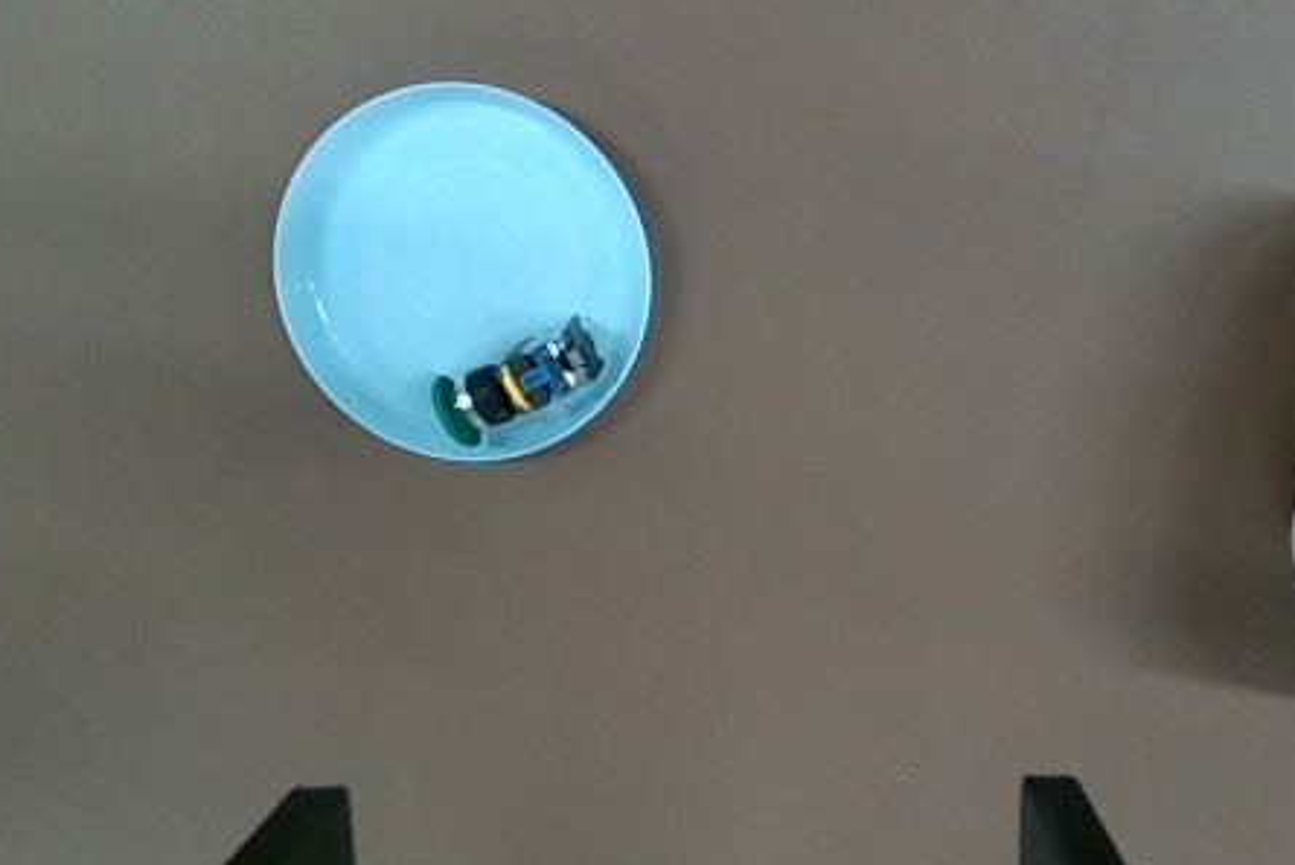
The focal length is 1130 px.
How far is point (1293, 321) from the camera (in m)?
0.552
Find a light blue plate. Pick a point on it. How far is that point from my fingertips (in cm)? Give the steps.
Where the fingertips would meet: pixel (695, 803), depth ≈ 16.4 cm
Light blue plate: pixel (455, 219), depth ≈ 55.5 cm
Forward = object depth - fingertip depth = 55.5 - 16.4 = 39.1 cm
Right of the fingertips ≈ -14.3 cm
Down from the fingertips ≈ -13.9 cm
Distance = √(forward² + right² + down²) = √(39.1² + (-14.3)² + (-13.9)²) = 43.9 cm
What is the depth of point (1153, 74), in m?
0.528
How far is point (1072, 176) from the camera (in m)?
0.540
